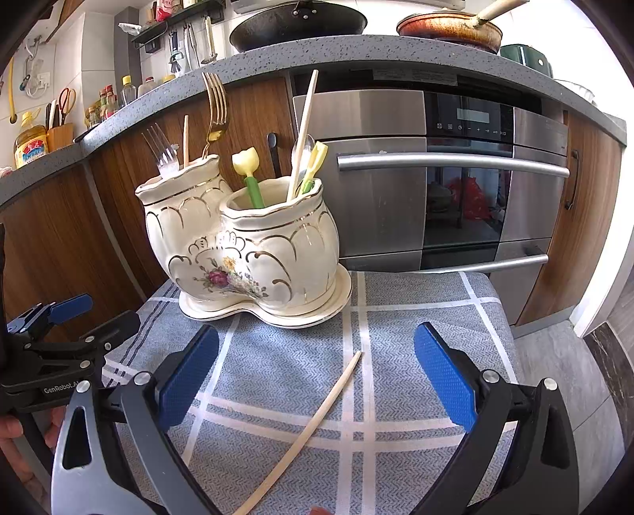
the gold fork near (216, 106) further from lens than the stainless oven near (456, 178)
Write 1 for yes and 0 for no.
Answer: 0
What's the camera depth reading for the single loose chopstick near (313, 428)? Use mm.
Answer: 137 millimeters, roughly.
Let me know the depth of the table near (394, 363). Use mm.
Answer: Roughly 171 millimeters from the viewpoint.
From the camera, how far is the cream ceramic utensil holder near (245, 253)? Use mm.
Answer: 165 millimeters from the camera.
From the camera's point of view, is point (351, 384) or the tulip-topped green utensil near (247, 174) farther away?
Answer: The tulip-topped green utensil near (247, 174) is deeper.
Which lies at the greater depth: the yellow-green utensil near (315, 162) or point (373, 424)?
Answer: It's the yellow-green utensil near (315, 162).
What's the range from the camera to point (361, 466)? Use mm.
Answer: Point (361, 466) sits about 109 millimeters away.
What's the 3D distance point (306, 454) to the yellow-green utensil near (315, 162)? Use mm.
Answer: Somewhere around 206 millimeters.
